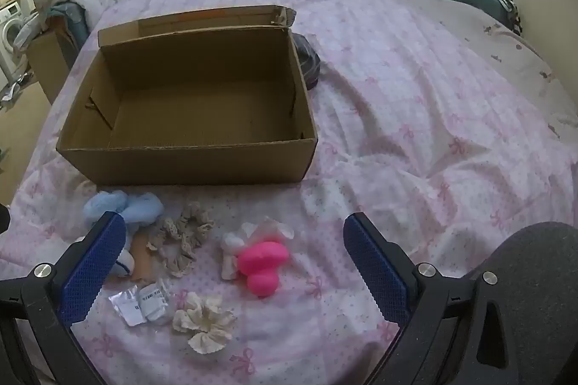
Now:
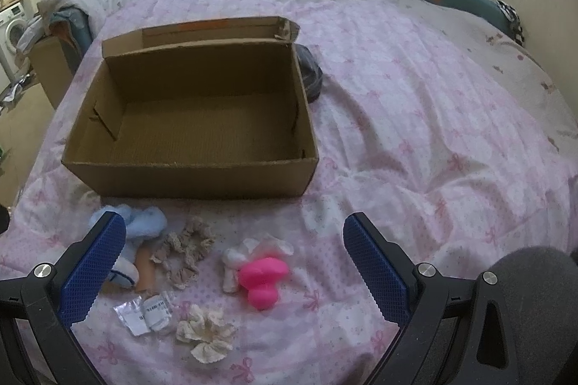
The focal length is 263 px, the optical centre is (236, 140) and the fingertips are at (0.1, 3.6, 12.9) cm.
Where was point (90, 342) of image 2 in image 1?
[85, 335]
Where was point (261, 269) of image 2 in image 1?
[260, 254]
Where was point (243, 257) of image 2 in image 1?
[242, 242]
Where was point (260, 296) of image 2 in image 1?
[260, 282]
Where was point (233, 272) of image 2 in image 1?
[232, 258]
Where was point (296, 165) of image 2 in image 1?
[295, 145]
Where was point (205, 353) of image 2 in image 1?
[203, 343]
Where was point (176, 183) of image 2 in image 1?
[173, 168]
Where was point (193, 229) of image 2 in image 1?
[190, 214]
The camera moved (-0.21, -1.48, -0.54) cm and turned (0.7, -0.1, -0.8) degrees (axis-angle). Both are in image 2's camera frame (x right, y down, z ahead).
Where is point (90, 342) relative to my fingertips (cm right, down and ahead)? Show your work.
Same point in image 1: (85, 335)
Lens distortion: too large to triangulate
Estimated depth ~ 17.1 cm
Right of the camera ~ -14.4 cm
Down from the camera ~ 20.0 cm
Offset = (right, down, depth) - fingertips = (-14.4, 20.0, 17.1) - (0.1, 3.6, 12.9) = (-14.5, 16.4, 4.2) cm
Between the fingers? no
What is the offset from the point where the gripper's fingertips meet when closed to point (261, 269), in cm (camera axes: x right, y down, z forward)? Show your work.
Same point in image 1: (260, 254)
Lens distortion: too large to triangulate
Estimated depth ~ 20.8 cm
Right of the camera ~ 2.2 cm
Down from the camera ~ 11.2 cm
Offset = (right, down, depth) - fingertips = (2.2, 11.2, 20.8) - (0.1, 3.6, 12.9) = (2.1, 7.6, 7.9) cm
Between the fingers? no
